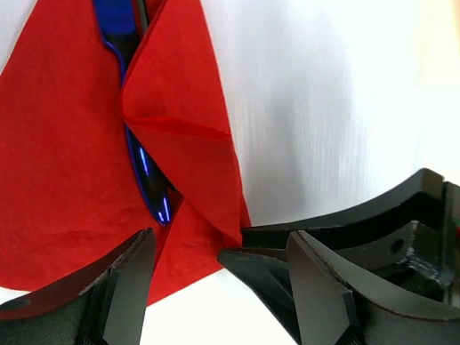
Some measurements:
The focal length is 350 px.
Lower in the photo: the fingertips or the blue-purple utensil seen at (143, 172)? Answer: The fingertips.
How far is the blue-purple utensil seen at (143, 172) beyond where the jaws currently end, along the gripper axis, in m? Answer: 0.058 metres.
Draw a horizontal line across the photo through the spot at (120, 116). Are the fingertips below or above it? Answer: Below.
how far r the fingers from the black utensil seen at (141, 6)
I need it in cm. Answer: 12.9 centimetres.
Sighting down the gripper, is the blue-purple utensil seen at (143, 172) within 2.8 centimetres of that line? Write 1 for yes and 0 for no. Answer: 0
